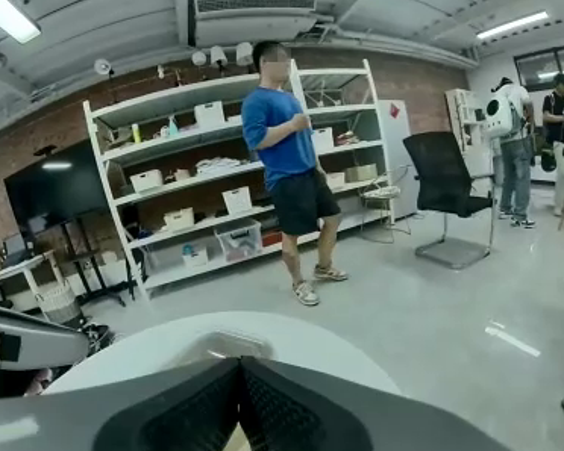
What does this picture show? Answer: It shows an indoor room seen through a wide-angle camera, with a person in a blue shirt standing in front of white shelves.
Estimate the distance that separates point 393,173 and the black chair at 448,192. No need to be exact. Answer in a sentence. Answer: Going straight from point 393,173 to the black chair at 448,192 covers 109 cm.
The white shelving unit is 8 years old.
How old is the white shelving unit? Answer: The white shelving unit is 8 years old.
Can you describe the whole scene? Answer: A person in a blue top and dark shorts stands on a shiny pale floor beside white shelves holding bins and other small items. A large dark screen is on the left, a black chair is to the right, and other people stand at the far right. A round white surface and the dark gripper are in the foreground.
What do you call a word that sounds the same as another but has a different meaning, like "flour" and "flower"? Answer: It is called a homophone.
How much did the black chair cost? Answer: Can't tell from the photo.
